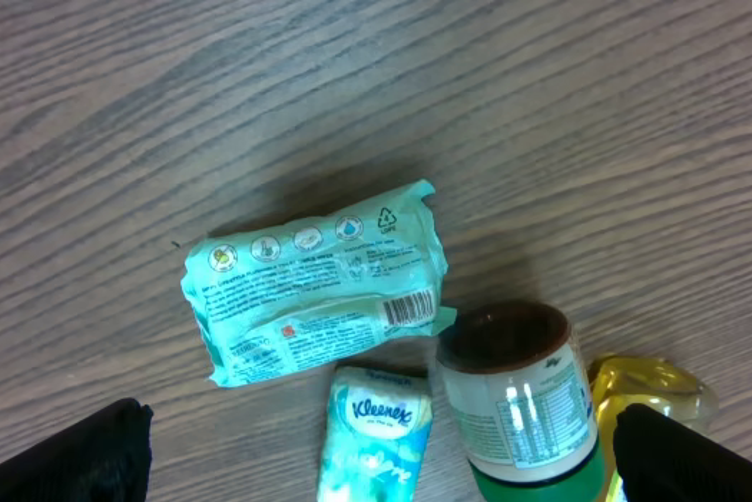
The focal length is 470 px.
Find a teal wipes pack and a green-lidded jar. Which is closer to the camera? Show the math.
Teal wipes pack: at (380, 413), depth ≈ 23.1 cm
Green-lidded jar: at (507, 356), depth ≈ 20.1 cm
Depths: 20.1 < 23.1
Closer: green-lidded jar
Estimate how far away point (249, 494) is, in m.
0.270
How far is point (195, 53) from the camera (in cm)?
20.9
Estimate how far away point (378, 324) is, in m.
0.224
